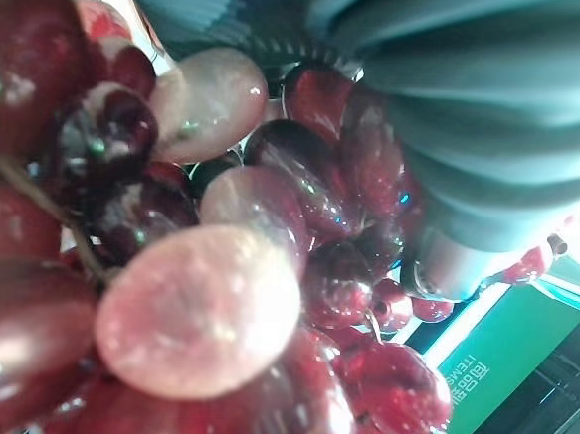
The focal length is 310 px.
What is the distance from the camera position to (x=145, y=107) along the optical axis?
0.243 feet

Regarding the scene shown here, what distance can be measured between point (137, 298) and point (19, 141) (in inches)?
1.54

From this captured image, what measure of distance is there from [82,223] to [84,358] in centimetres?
2.8

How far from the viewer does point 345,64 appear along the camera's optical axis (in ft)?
0.24

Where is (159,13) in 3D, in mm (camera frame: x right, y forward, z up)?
(-27, 69, 43)

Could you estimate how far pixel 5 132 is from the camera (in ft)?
0.21

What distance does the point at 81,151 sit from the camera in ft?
0.22

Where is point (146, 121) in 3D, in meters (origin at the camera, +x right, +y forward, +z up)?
(-0.032, 0.073, 0.021)

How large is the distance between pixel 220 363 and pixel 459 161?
0.06 m

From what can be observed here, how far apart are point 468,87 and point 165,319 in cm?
6.6

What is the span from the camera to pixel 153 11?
0.07m

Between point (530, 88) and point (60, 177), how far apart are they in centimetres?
8.4

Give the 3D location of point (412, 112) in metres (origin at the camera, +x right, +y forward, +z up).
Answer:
(0.023, 0.059, 0.020)

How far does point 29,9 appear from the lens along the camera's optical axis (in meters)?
0.06

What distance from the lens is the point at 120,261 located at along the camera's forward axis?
7.2cm

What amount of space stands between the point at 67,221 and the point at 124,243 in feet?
0.04

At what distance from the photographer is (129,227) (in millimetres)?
71

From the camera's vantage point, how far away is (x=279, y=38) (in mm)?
71
